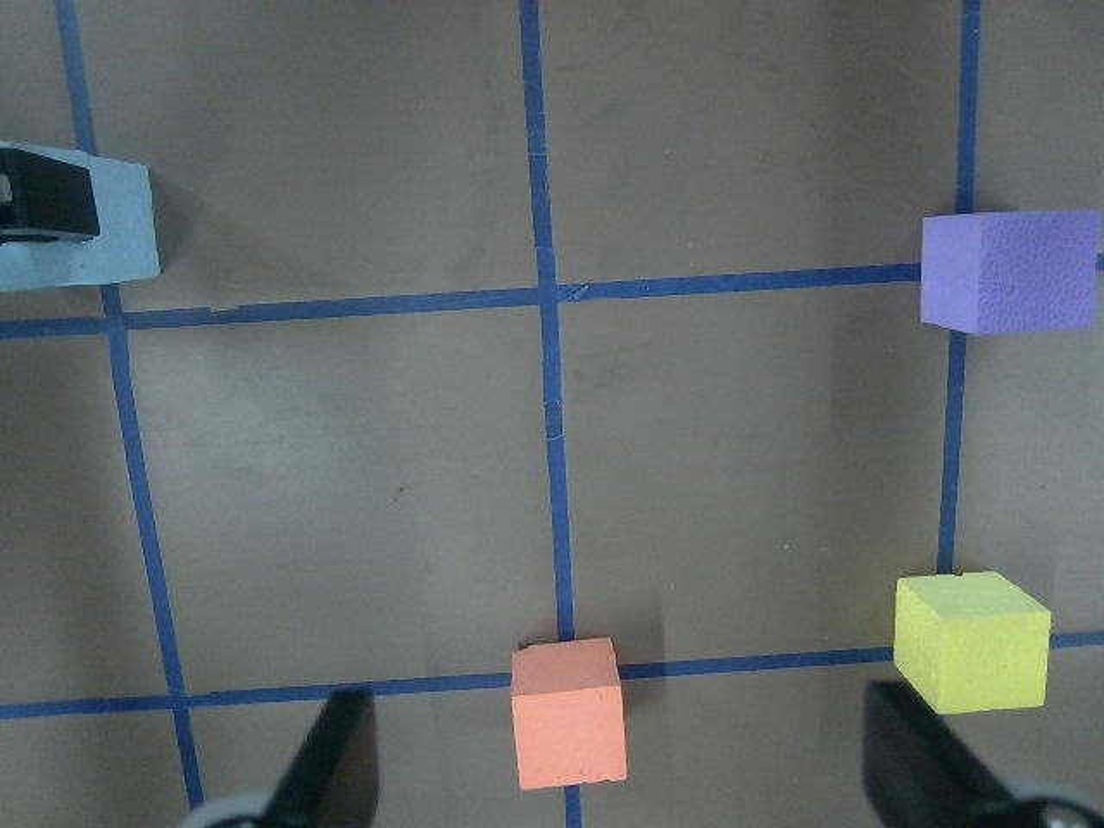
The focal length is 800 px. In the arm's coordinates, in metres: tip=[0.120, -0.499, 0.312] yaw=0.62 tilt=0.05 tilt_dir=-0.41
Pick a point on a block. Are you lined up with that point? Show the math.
Block: at (972, 639)
Where the gripper would land: (564, 433)
Gap right in the picture ≈ 0.219 m
Gap up in the picture ≈ -0.111 m
Picture right, in the arm's axes = (cos(yaw), sin(yaw)) = (cos(0.62), sin(0.62)) = (0.814, 0.581)
Picture up, in the arm's axes = (-sin(yaw), cos(yaw)) = (-0.581, 0.814)
Move = gap right × picture right + gap up × picture up = 0.219 × (0.814, 0.581) + (-0.111) × (-0.581, 0.814) = (0.243, 0.037) m
Goal = tip + move = (0.120, -0.499) + (0.243, 0.037) = (0.363, -0.462) m
Length of the move = √(0.243² + 0.037²) = 0.246 m
Lined up (within 0.02 m)? 0.246 ≥ 0.02, so no
